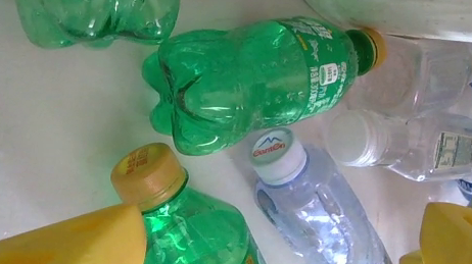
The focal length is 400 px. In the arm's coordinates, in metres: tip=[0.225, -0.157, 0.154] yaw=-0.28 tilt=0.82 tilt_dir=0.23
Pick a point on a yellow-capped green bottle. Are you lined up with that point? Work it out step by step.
Yellow-capped green bottle: pixel (193, 259)
Where the gripper would land, going straight down: (87, 130)
Gap right in the picture ≈ 0.028 m
Gap up in the picture ≈ -0.057 m
Picture right, in the arm's axes = (cos(yaw), sin(yaw)) = (cos(-0.28), sin(-0.28)) = (0.961, -0.276)
Picture up, in the arm's axes = (-sin(yaw), cos(yaw)) = (0.276, 0.961)
Move = gap right · picture right + gap up · picture up = 0.028 · (0.961, -0.276) + (-0.057) · (0.276, 0.961) = (0.011, -0.063) m
New position = tip + move = (0.225, -0.157) + (0.011, -0.063) = (0.236, -0.220) m
Distance to move = √(0.011² + (-0.063)²) = 0.064 m
Lined up (within 0.02 m)? 0.064 ≥ 0.02, so no
